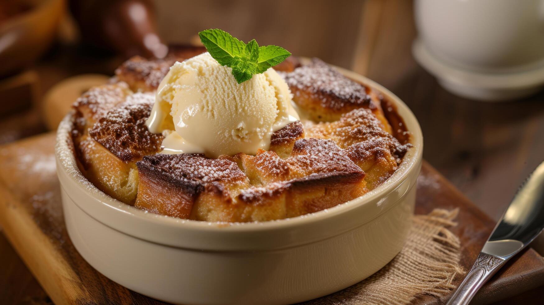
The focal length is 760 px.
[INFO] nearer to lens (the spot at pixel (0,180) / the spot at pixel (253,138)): The spot at pixel (253,138)
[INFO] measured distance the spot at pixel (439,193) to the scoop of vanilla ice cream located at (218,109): 12.1 centimetres
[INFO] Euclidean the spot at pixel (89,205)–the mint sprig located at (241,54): 7.8 centimetres
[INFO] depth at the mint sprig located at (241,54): 28.4 centimetres
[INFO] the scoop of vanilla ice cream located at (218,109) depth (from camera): 28.0 centimetres
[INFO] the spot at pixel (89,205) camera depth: 27.0 centimetres
